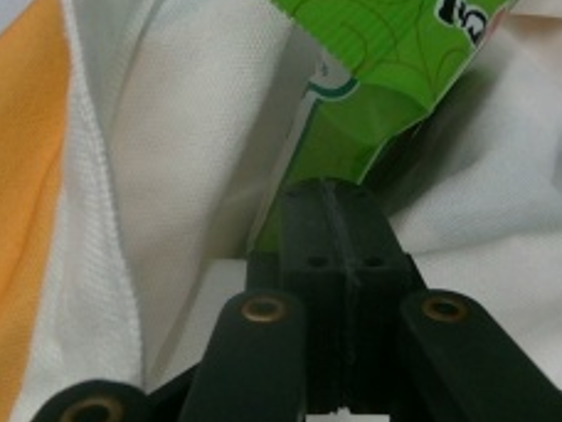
For the spot at (6, 70) and the spot at (467, 154), whose distance to the camera is larger?
spot at (467, 154)
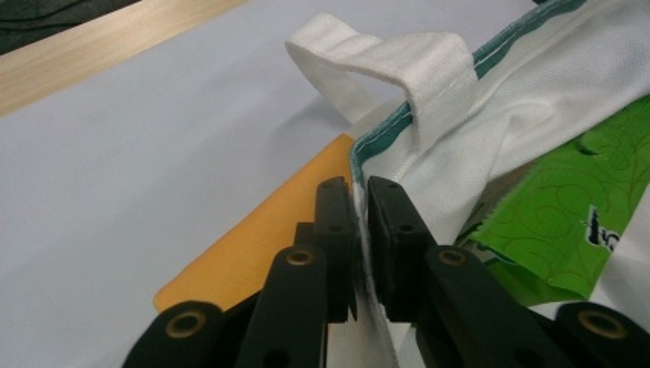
For the spot at (118, 63) and the spot at (400, 308), whose distance to the camera is larger?
spot at (118, 63)
